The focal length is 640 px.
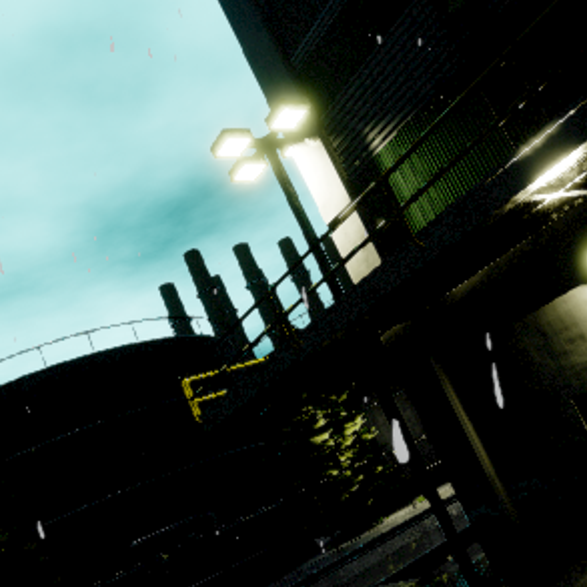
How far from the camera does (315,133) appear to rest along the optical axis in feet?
43.1

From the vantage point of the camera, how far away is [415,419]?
38676 mm

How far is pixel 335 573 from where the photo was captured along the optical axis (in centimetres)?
2264

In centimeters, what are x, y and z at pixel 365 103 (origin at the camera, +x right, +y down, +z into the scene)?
(138, -357, 1225)

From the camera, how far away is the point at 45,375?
27797 mm

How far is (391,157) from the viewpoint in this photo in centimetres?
1195

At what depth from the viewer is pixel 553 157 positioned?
6414 mm

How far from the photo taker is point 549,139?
6421 millimetres

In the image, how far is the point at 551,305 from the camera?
32.3ft

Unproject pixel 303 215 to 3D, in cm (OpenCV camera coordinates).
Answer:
(23, -160, 1333)

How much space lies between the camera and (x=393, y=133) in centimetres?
1183
